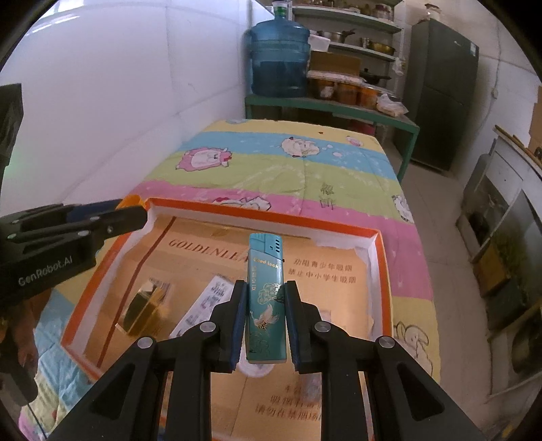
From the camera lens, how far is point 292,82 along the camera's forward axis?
0.752 m

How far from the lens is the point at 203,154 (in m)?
0.409

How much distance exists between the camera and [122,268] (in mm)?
203

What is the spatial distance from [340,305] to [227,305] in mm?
132

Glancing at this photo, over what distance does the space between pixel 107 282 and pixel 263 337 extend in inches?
7.94

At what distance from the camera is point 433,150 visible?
54.24 inches

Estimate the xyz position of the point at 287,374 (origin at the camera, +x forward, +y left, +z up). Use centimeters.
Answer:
(14.4, -1.6, -11.7)

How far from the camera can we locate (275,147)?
1.389ft

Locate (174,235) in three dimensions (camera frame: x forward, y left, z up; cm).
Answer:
(24.6, 11.7, -0.5)

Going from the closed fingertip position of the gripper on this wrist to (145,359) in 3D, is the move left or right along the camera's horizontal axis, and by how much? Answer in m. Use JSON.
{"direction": "left", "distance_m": 0.042}

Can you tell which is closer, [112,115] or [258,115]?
[112,115]

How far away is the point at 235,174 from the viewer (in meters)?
0.346

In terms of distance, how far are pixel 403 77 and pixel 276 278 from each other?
2133 millimetres

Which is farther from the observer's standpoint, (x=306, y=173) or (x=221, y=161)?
(x=221, y=161)

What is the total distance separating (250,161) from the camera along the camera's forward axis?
0.377 meters

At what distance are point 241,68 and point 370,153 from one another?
0.653 meters

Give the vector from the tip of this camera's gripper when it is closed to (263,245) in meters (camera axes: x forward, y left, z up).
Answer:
(0.007, 0.004, 0.028)

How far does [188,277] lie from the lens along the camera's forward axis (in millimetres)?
204

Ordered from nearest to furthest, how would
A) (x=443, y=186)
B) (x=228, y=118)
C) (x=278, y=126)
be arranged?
(x=278, y=126) → (x=228, y=118) → (x=443, y=186)

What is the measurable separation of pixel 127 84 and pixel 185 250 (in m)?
0.333

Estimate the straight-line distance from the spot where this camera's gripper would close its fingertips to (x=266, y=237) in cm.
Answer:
3.5

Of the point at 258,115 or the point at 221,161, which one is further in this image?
the point at 258,115

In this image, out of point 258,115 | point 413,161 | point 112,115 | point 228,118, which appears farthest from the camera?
point 413,161

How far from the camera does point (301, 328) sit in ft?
0.254

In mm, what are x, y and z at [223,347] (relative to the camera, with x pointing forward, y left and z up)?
(70, 17, -44)

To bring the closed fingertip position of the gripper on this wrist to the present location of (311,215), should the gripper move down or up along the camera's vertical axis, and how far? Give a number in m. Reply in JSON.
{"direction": "up", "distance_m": 0.058}
